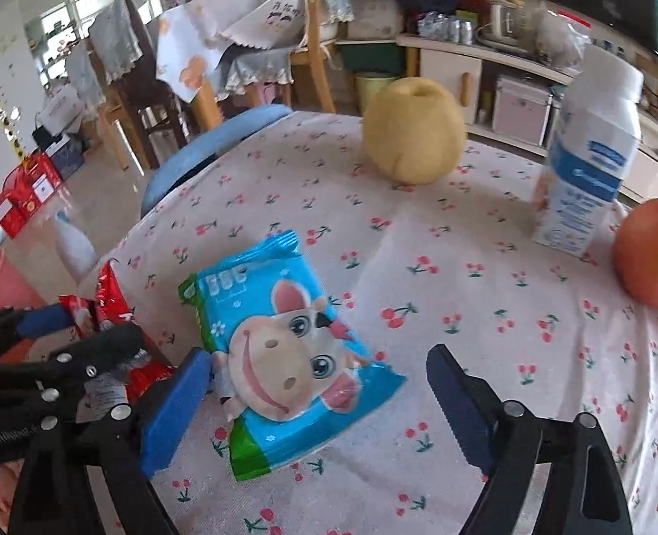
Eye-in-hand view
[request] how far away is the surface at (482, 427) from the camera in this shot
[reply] 6.4 cm
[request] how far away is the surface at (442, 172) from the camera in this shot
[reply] 18.5 cm
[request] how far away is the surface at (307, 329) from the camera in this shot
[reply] 11.6 cm
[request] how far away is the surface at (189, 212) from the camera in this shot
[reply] 22.3 cm
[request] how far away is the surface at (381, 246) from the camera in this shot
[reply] 17.4 cm
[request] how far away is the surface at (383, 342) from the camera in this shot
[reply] 13.5 cm
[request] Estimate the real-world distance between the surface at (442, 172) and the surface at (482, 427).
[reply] 16.8 cm
